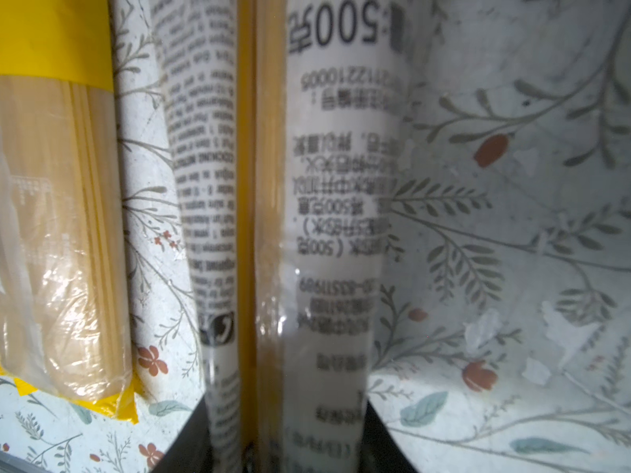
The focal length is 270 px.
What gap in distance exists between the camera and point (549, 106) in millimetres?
90

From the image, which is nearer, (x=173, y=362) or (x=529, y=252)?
(x=529, y=252)

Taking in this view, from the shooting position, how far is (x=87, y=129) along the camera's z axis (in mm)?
95

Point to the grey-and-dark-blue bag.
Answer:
(330, 205)

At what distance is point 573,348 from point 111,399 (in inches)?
7.63

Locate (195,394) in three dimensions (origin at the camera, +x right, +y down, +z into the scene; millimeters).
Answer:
(-65, 79, 137)

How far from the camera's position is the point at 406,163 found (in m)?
0.098

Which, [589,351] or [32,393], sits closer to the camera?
[589,351]

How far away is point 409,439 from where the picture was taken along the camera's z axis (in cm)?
12.3

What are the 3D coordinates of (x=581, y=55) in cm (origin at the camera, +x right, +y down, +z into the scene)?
(7.7, -5.0, 8.6)

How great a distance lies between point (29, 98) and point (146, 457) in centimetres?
18.6

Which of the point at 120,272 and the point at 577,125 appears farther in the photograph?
the point at 120,272

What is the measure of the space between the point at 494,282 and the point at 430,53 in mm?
77

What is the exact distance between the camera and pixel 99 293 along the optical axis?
109mm

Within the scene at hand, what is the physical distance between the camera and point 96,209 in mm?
103

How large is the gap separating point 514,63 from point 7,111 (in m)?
0.175

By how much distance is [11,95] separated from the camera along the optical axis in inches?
3.31

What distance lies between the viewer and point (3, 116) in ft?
0.282
